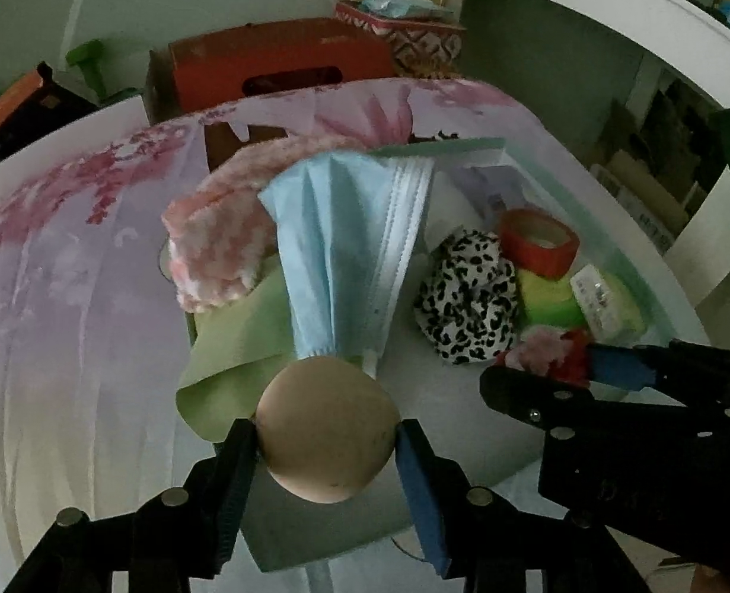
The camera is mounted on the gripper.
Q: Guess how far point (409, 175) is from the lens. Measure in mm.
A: 129
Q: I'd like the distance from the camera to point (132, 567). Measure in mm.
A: 42
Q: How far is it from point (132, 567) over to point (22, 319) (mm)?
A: 261
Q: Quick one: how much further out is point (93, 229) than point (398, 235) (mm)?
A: 102
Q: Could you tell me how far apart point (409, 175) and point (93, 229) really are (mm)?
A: 268
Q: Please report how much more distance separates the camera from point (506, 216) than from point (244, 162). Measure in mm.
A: 42
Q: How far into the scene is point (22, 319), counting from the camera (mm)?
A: 184
